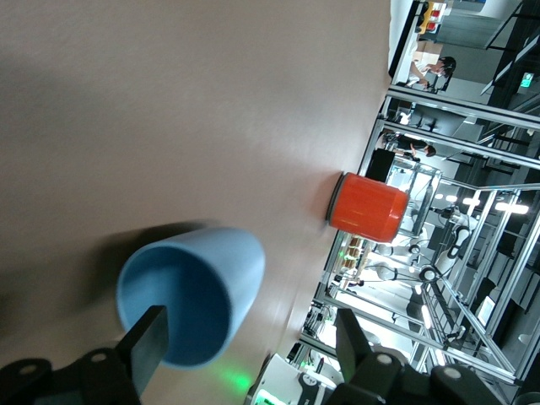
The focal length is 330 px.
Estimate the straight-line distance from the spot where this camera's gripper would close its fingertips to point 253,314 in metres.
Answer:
0.414

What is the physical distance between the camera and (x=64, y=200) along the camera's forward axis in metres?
0.149

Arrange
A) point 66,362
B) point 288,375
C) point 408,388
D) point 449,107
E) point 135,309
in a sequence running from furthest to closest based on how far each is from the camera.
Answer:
point 449,107, point 288,375, point 135,309, point 66,362, point 408,388

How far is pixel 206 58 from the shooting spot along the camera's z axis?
0.692 feet

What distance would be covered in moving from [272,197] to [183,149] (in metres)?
0.232

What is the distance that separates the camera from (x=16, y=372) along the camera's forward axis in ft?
0.325

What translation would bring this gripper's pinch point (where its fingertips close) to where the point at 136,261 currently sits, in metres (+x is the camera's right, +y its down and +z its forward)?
(-0.074, -0.028, 0.037)

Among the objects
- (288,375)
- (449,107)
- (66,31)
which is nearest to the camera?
(66,31)

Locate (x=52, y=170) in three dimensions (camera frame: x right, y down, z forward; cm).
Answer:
(-9.4, -1.5, 13.9)

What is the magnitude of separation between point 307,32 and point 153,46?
24.1 cm

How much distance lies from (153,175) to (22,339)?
10.4 centimetres

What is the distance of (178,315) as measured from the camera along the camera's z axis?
0.764ft

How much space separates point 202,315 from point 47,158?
150 millimetres

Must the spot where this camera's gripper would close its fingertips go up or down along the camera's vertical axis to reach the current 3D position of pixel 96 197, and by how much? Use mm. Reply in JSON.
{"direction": "up", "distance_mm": 67}

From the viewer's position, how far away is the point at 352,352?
0.119 m

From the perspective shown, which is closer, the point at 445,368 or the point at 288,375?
the point at 445,368

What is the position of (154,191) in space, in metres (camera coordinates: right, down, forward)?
(-0.075, -0.010, 0.207)

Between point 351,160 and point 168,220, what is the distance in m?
0.982

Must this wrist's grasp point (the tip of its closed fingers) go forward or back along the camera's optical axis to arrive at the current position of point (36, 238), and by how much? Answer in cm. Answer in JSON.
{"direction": "back", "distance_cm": 2.2}

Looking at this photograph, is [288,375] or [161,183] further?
[288,375]

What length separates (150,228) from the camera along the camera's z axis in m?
0.216

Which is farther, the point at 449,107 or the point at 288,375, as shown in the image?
the point at 449,107

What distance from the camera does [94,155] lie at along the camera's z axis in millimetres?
156

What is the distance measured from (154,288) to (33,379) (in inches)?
5.23

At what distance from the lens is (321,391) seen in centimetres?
81.1

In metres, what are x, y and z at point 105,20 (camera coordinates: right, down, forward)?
(-0.071, -0.079, 0.139)

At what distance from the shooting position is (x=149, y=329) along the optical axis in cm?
13.3
